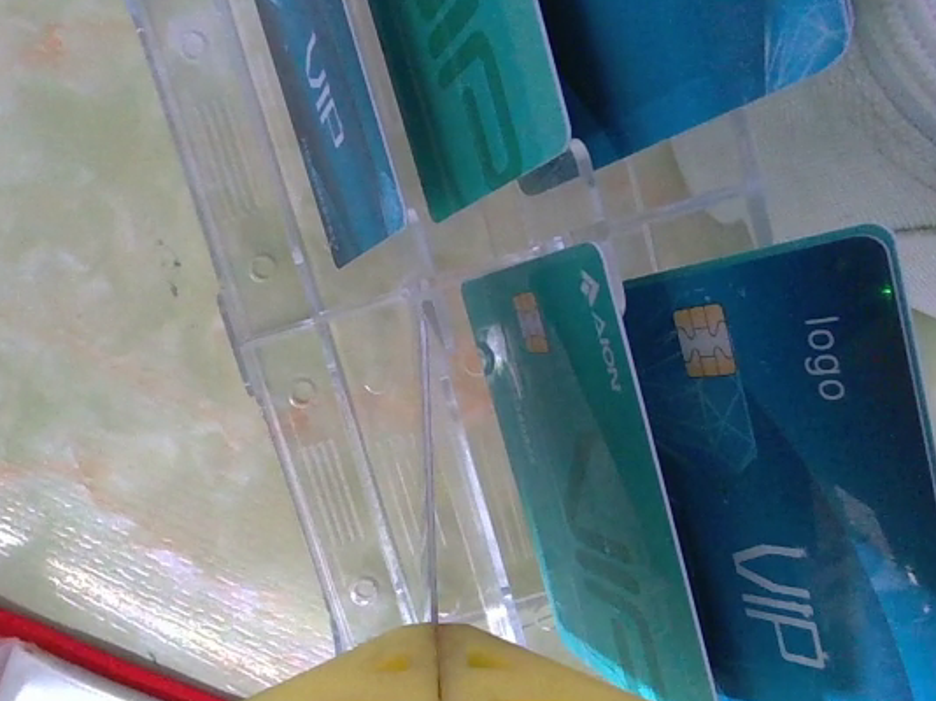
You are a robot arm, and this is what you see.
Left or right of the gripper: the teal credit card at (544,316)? right
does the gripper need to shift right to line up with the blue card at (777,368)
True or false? true
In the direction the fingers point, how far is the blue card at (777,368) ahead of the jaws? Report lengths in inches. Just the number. 0.8
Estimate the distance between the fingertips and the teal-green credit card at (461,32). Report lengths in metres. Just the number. 0.098
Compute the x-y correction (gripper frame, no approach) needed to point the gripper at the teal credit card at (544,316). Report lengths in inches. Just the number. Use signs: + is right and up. [0.7, 1.4]
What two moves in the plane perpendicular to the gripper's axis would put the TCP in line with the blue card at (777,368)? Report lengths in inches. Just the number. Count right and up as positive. [1.9, 1.4]
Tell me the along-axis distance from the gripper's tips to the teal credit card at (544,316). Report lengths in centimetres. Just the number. 4.3
